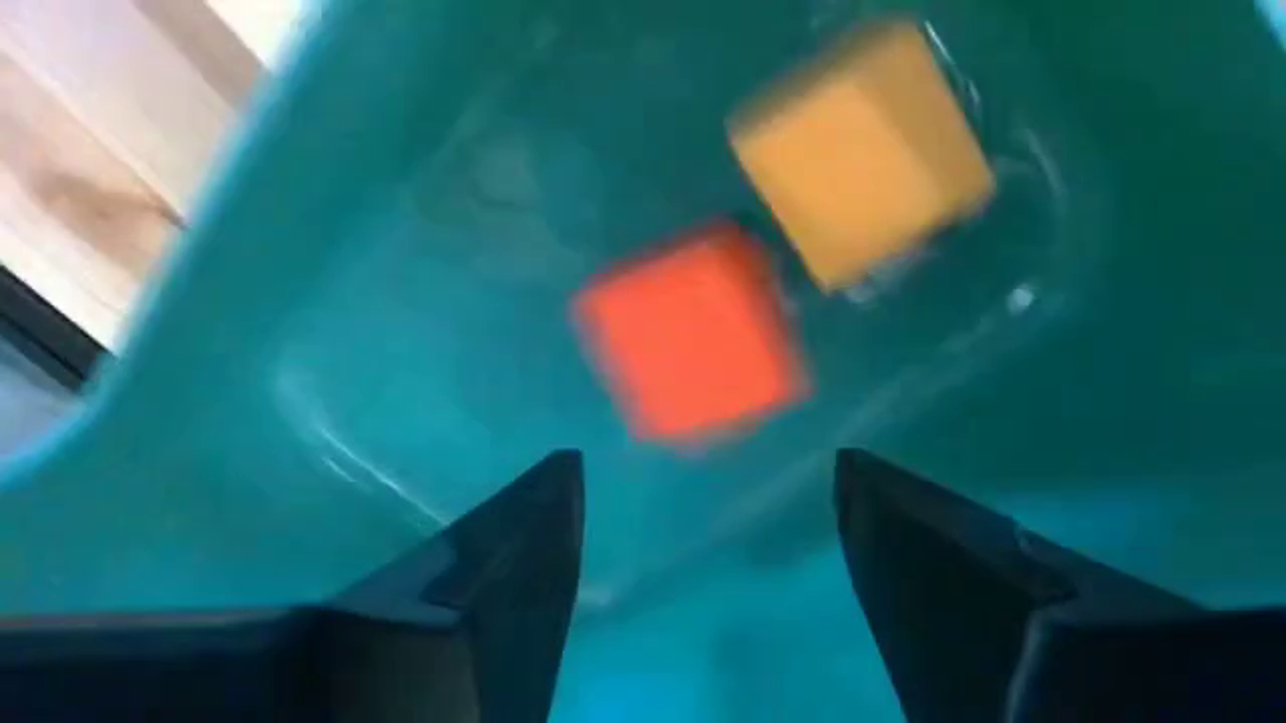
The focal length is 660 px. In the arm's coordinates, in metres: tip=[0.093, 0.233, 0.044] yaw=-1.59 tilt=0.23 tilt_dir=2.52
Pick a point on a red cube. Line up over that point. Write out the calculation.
Red cube: pixel (692, 360)
Where the gripper would land: (722, 428)
Gap right in the image ≈ -0.006 m
Gap up in the image ≈ 0.014 m
Image right, in the arm's axes = (cos(yaw), sin(yaw)) = (cos(-1.59), sin(-1.59)) = (-0.019, -1.000)
Image up, in the arm's axes = (-sin(yaw), cos(yaw)) = (1.000, -0.019)
Move = gap right * image right + gap up * image up = -0.006 * (-0.019, -1.000) + 0.014 * (1.000, -0.019) = (0.014, 0.006) m
Target = tip + move = (0.093, 0.233) + (0.014, 0.006) = (0.107, 0.239) m
Length of the move = sqrt(0.014^2 + 0.006^2) = 0.015 m
Lined up to begin with (within 0.02 m)? 0.015 < 0.02, so yes
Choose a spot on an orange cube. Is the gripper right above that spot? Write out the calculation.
Orange cube: pixel (861, 149)
Where the gripper would land: (722, 428)
Gap right in the image ≈ 0.017 m
Gap up in the image ≈ 0.049 m
Image right, in the arm's axes = (cos(yaw), sin(yaw)) = (cos(-1.59), sin(-1.59)) = (-0.019, -1.000)
Image up, in the arm's axes = (-sin(yaw), cos(yaw)) = (1.000, -0.019)
Move = gap right * image right + gap up * image up = 0.017 * (-0.019, -1.000) + 0.049 * (1.000, -0.019) = (0.049, -0.018) m
Target = tip + move = (0.093, 0.233) + (0.049, -0.018) = (0.142, 0.215) m
Length of the move = sqrt(0.049^2 + (-0.018)^2) = 0.052 m
Lined up (within 0.02 m)? 0.052 >= 0.02, so no
